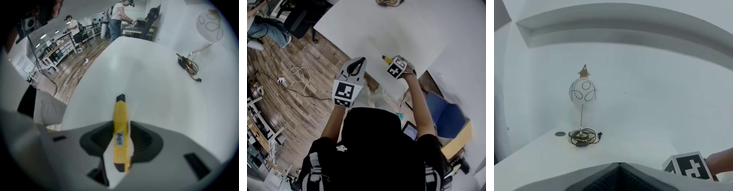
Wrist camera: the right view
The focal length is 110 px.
- farthest of the spot at column 698, row 155 and the spot at column 635, row 25: spot at column 635, row 25
- closer: the spot at column 596, row 162 or the spot at column 686, row 145: spot at column 596, row 162
- camera range to the pale globe @ column 582, row 91 (cm): 45
- the spot at column 568, row 47 camera range (cm): 67
- Euclidean the pale globe @ column 582, row 91–the spot at column 693, row 135 (cm): 75
- direct distance the spot at column 698, row 155–the spot at column 635, row 25 (cm): 70
